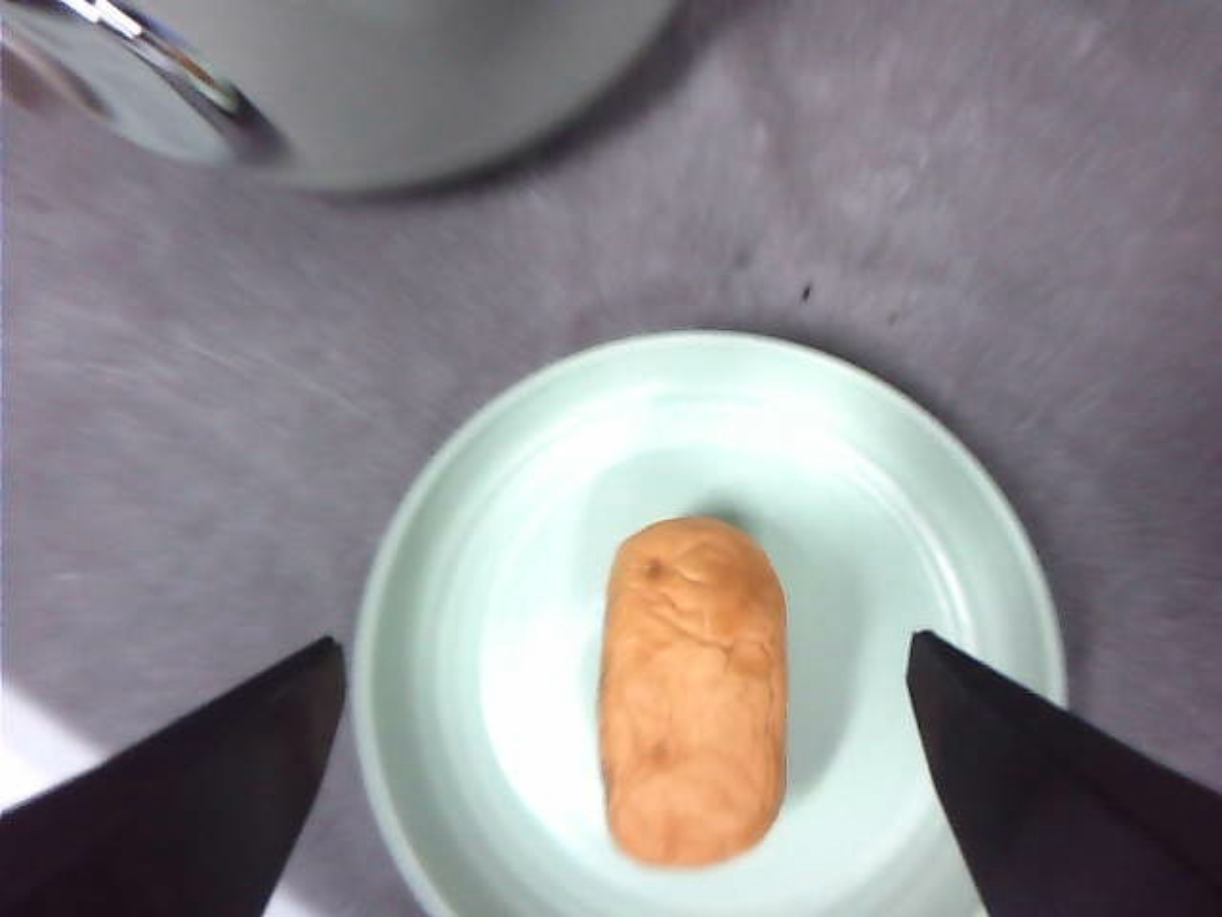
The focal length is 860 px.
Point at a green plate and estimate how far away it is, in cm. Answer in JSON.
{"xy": [888, 533], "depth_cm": 25.9}
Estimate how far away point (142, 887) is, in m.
0.078
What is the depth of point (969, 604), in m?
0.249
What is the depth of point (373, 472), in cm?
29.9
